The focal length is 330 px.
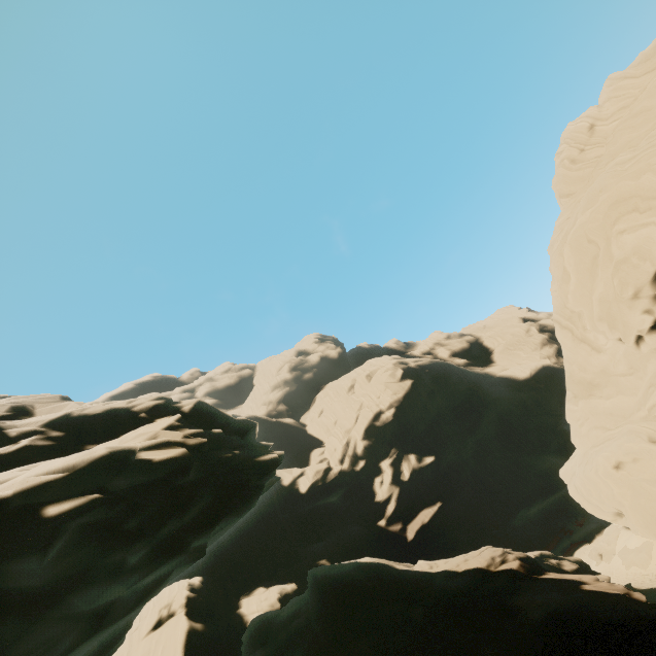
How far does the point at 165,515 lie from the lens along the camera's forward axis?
797 centimetres

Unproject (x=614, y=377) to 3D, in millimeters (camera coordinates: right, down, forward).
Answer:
(23597, 4109, 27116)

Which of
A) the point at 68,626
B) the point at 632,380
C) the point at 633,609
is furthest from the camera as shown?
the point at 632,380

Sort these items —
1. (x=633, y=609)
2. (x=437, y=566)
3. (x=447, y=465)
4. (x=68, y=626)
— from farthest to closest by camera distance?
(x=447, y=465)
(x=437, y=566)
(x=633, y=609)
(x=68, y=626)

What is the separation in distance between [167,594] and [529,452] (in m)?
55.7

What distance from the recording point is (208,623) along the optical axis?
31.1 m

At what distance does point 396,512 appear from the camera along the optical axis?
47.2m

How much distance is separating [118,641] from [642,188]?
43.0m

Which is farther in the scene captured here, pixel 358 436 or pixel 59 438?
pixel 358 436

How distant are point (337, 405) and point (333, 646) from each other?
49445 mm

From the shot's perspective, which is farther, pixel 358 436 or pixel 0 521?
pixel 358 436

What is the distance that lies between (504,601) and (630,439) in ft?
57.5

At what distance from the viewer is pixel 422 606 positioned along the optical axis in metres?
14.8

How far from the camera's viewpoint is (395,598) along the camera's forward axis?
51.4 ft

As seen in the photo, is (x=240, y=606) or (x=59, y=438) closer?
(x=59, y=438)

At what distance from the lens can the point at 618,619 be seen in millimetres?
11578

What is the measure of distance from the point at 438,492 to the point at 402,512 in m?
6.13

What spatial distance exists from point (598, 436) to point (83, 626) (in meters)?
34.2

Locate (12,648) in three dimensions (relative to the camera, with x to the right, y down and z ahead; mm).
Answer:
(-6550, 6668, 6865)

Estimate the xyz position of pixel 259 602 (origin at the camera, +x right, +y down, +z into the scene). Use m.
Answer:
(-6.95, 27.76, 33.24)

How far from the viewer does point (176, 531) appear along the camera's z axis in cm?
828

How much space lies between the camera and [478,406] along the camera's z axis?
60.9 m

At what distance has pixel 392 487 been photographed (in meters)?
49.3
